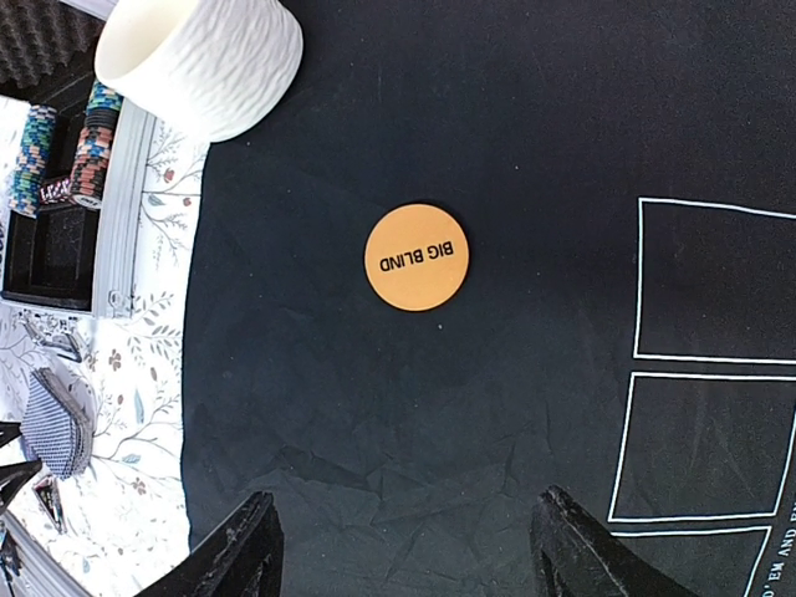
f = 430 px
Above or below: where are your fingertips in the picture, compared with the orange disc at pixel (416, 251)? Below.
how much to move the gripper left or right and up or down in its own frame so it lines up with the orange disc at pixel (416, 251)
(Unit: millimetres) Right by 6 millimetres, up by 23 millimetres.
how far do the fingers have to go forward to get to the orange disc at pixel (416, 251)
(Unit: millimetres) Roughly 121 millimetres.
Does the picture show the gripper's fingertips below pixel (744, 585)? No.
